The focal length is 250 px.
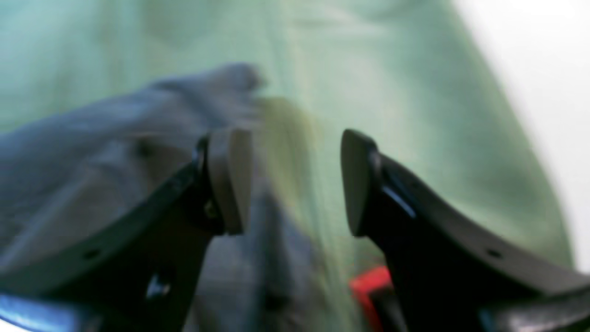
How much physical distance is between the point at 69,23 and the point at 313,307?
300 millimetres

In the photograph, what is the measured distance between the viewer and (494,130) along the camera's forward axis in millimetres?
193

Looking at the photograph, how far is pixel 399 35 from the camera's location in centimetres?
22.4

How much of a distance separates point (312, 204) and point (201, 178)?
0.347ft

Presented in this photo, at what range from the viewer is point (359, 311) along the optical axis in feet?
0.510

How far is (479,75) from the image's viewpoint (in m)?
0.206

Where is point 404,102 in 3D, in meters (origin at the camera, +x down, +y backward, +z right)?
(-0.052, -0.204, 0.088)

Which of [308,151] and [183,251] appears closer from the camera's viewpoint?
[183,251]

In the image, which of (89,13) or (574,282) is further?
(89,13)

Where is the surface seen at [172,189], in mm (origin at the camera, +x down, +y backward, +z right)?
(7, -78, -38)

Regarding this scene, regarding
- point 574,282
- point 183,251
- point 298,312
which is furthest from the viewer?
point 298,312

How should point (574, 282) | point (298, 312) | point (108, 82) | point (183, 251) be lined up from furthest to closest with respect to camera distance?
point (108, 82)
point (298, 312)
point (183, 251)
point (574, 282)

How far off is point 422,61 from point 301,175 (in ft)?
0.481

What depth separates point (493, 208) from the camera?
179mm

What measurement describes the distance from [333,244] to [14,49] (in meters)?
0.299

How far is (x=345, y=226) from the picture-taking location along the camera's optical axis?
6.76 inches

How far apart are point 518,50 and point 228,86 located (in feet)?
0.821

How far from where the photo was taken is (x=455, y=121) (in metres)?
0.199

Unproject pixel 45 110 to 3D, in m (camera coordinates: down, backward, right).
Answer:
(-0.042, -0.190, -0.191)

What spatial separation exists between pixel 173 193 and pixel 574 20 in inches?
13.92

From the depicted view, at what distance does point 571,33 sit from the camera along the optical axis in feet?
0.723

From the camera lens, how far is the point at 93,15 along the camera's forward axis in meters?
0.217
